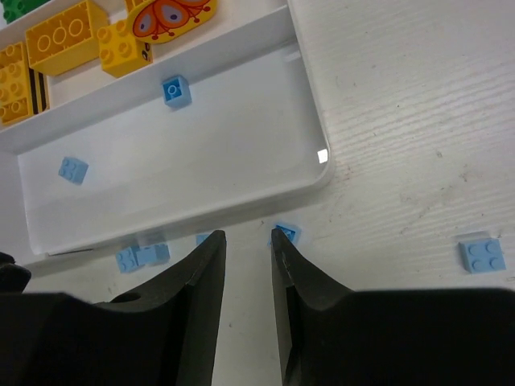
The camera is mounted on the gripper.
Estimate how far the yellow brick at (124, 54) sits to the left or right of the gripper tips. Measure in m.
0.087 to the left
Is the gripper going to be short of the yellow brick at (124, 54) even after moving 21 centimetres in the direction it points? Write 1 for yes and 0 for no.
0
